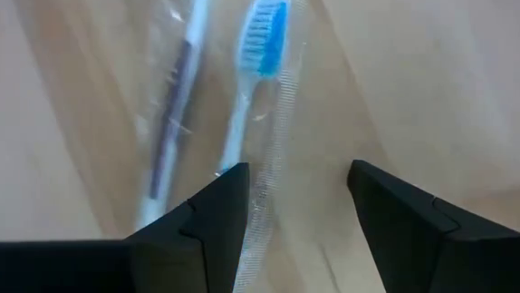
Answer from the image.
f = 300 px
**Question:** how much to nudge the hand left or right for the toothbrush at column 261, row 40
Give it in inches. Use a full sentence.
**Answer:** The horizontal offset in the image from the tool tip to the toothbrush at column 261, row 40 is 0.7 inches to the left.

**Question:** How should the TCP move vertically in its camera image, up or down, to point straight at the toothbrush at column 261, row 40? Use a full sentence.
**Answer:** As shown by the wrist cam, the gripper reaches the toothbrush at column 261, row 40 in aim by moving up.

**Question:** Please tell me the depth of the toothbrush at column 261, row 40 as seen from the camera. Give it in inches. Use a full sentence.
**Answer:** From where the picture was taken, the toothbrush at column 261, row 40 is about 4.1 inches away.

